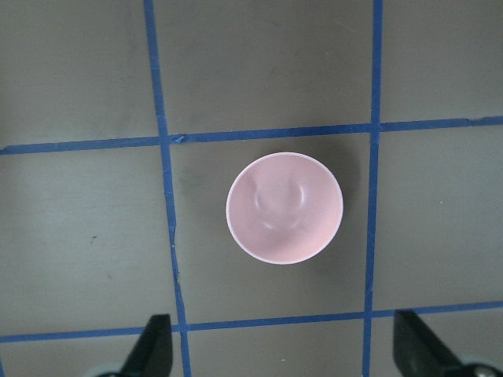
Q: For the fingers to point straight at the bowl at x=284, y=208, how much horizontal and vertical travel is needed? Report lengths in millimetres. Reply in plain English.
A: I'd say 21 millimetres to the right and 9 millimetres up.
